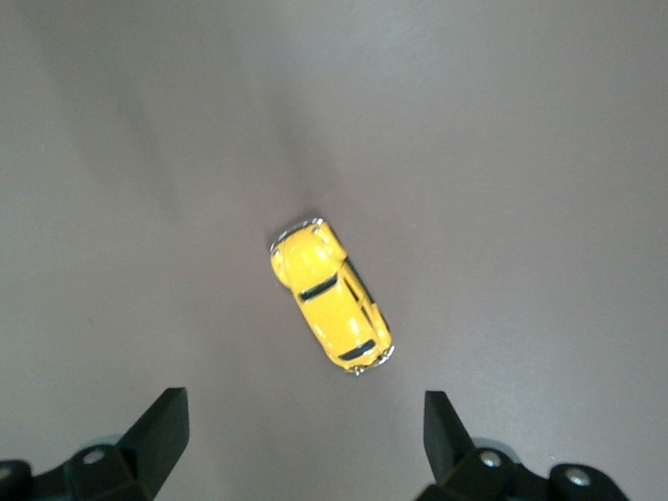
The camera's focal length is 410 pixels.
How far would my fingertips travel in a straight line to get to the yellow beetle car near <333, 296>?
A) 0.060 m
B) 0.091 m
B) 0.091 m
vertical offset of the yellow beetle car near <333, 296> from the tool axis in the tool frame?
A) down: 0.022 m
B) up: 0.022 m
B) up: 0.022 m
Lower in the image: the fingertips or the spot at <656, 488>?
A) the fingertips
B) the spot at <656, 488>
B) the spot at <656, 488>
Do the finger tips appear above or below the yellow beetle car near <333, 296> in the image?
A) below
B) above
A) below
